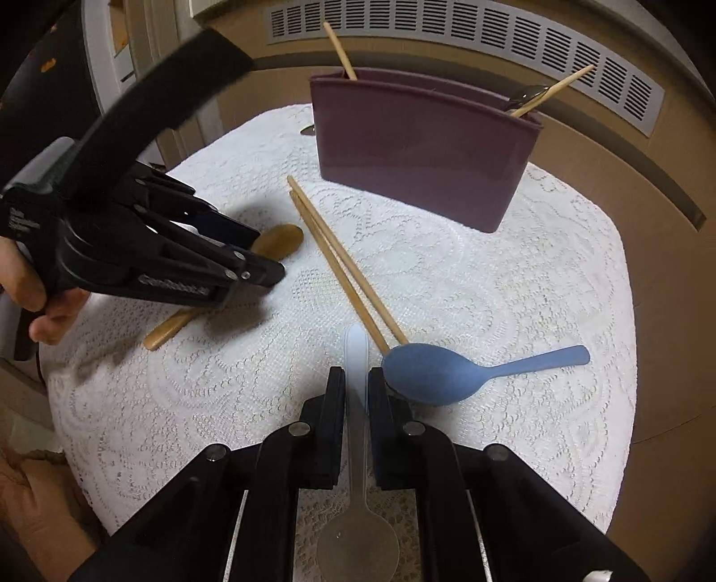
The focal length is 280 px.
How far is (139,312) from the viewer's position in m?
0.17

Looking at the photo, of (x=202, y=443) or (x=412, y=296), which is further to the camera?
(x=412, y=296)

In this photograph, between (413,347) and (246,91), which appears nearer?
(413,347)

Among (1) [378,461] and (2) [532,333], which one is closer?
(1) [378,461]

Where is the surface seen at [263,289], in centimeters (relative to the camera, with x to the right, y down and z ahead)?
(-6.1, -0.9, 17.7)

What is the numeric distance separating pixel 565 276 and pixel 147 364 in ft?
1.06

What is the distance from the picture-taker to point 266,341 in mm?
156

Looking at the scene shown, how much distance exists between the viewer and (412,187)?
20.9 centimetres

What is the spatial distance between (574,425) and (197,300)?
0.22 meters

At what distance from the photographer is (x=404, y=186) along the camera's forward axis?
8.32 inches

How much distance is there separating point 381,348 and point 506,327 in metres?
0.08

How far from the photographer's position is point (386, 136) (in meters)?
0.18

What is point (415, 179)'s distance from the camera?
0.20m

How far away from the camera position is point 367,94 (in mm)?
157

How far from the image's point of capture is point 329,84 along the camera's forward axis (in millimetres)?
162

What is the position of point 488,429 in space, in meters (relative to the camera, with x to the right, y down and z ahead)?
(0.071, 0.067, 0.125)

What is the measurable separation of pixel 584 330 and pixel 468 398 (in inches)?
4.59

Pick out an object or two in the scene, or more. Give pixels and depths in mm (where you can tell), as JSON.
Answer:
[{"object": "blue spoon", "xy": [439, 374], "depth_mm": 135}, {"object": "white lace cloth", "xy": [514, 286]}, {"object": "slatted vent", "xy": [470, 40]}, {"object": "white spoon", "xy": [356, 358], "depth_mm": 150}, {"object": "purple utensil holder", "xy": [425, 143], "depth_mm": 172}]
